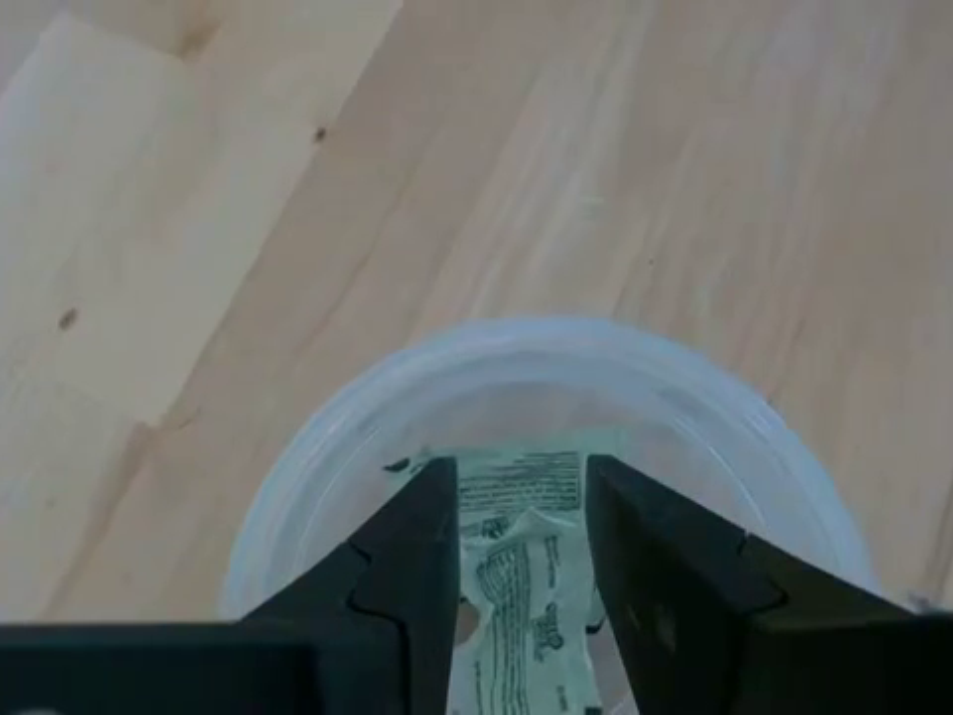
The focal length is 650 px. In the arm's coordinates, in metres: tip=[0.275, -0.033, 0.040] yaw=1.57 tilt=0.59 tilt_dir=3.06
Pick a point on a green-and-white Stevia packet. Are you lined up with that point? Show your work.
Green-and-white Stevia packet: at (521, 576)
Where the gripper would land: (489, 492)
Gap right in the picture ≈ 0.005 m
Gap up in the picture ≈ -0.018 m
Picture right, in the arm's axes = (cos(yaw), sin(yaw)) = (cos(1.57), sin(1.57)) = (0.001, 1.000)
Picture up, in the arm's axes = (-sin(yaw), cos(yaw)) = (-1.000, 0.001)
Move = gap right × picture right + gap up × picture up = 0.005 × (0.001, 1.000) + (-0.018) × (-1.000, 0.001) = (0.018, 0.005) m
New position = tip + move = (0.275, -0.033) + (0.018, 0.005) = (0.293, -0.028) m
Length of the move = √(0.018² + 0.005²) = 0.019 m
Lined up (within 0.02 m)? 0.019 < 0.02, so yes
